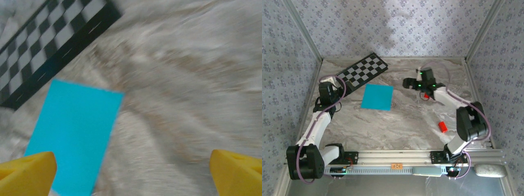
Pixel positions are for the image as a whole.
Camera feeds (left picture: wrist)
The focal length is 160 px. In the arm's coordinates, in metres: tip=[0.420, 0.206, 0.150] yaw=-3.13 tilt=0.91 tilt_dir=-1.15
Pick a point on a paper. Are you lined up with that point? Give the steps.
Paper: pixel (74, 139)
Where the gripper would land, going straight down: (179, 158)
Gap right in the picture ~ -0.182 m
Gap up in the picture ~ 0.034 m
Picture right, in the arm's axes = (cos(yaw), sin(yaw)) = (cos(-3.13), sin(-3.13)) = (-1.000, -0.012)
Picture up, in the arm's axes = (-sin(yaw), cos(yaw)) = (0.012, -1.000)
Move = gap right * picture right + gap up * picture up = -0.182 * (-1.000, -0.012) + 0.034 * (0.012, -1.000) = (0.182, -0.032) m
New position = tip + move = (0.420, 0.206) + (0.182, -0.032) = (0.602, 0.174) m
Length of the move = sqrt(0.182**2 + (-0.032)**2) = 0.185 m
Lined up (within 0.02 m)? 0.185 >= 0.02, so no
